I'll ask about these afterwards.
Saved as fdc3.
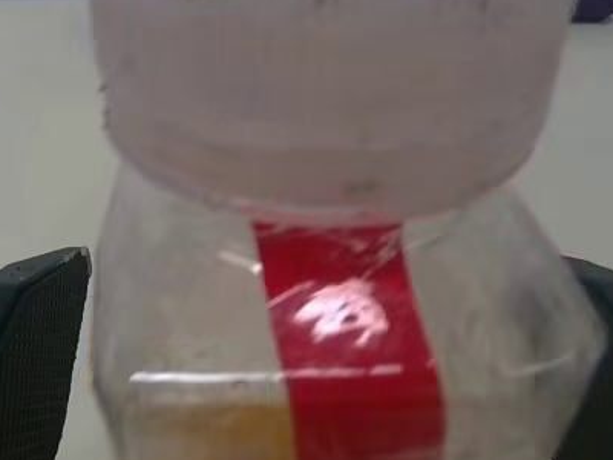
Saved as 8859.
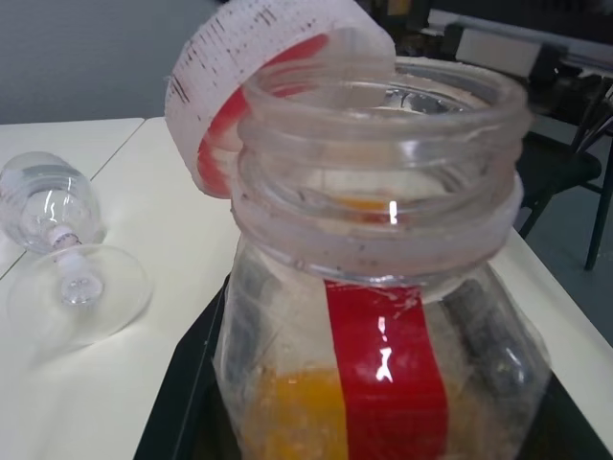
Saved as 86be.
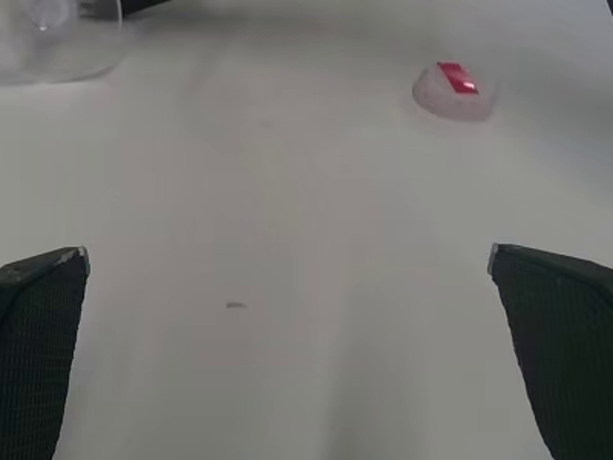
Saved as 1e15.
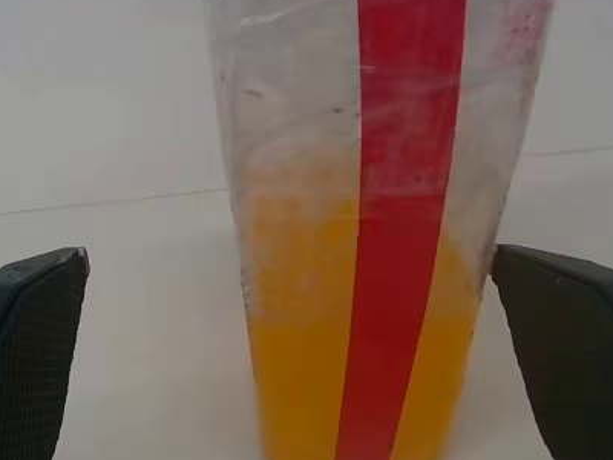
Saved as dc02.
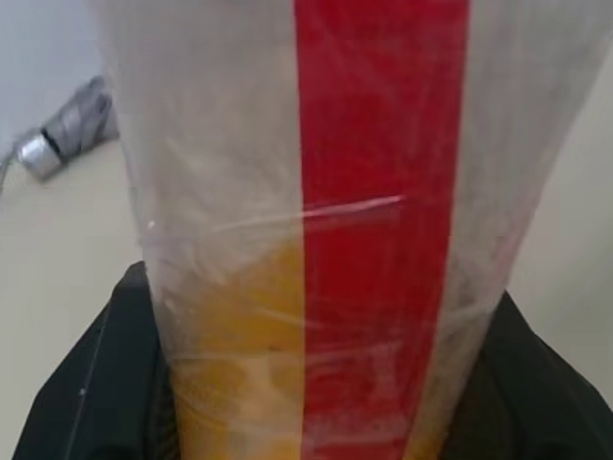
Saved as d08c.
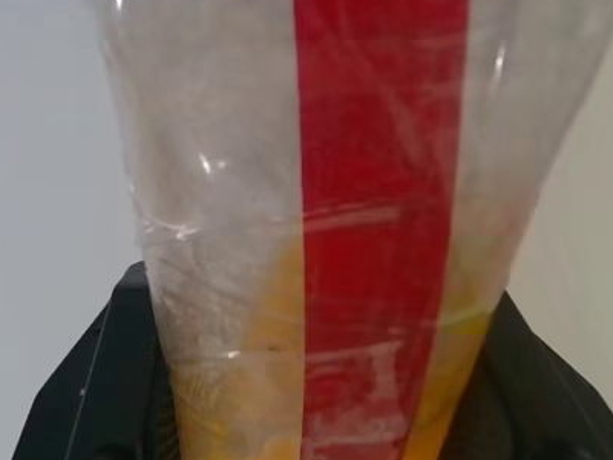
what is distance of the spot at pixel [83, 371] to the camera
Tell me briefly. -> 6.4 centimetres.
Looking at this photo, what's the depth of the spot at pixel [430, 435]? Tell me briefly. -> I'd say 7.1 centimetres.
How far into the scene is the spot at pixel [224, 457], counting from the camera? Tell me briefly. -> About 6.9 centimetres from the camera.
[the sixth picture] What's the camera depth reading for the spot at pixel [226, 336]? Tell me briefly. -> Roughly 6.3 centimetres from the viewpoint.
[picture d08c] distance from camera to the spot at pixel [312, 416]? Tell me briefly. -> Its depth is about 6.5 centimetres.
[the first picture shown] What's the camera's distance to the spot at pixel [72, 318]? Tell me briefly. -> 8.4 centimetres.
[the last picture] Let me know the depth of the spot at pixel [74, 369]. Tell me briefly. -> The spot at pixel [74, 369] sits about 6.4 centimetres away.
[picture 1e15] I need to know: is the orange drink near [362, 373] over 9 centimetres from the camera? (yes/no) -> Yes
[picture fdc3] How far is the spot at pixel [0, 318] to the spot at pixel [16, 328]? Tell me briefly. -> Roughly 0.2 centimetres.
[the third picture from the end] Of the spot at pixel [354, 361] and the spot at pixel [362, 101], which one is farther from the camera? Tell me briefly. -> The spot at pixel [354, 361] is farther.
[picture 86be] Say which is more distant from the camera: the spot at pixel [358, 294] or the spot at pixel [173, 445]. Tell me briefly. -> The more distant is the spot at pixel [358, 294].
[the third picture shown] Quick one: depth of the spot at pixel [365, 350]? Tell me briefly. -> 19.5 centimetres or so.
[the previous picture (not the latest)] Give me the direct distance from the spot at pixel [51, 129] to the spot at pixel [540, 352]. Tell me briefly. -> Approximately 42.8 centimetres.
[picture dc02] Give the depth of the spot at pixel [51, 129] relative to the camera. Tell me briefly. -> About 42.8 centimetres from the camera.
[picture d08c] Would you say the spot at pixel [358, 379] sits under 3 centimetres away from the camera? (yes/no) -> No
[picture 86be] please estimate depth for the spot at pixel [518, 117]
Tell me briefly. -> 31.7 centimetres.
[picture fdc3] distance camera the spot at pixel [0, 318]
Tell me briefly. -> Looks like 6.6 centimetres.
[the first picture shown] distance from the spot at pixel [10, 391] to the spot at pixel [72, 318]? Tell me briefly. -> About 2.1 centimetres, straight-line.
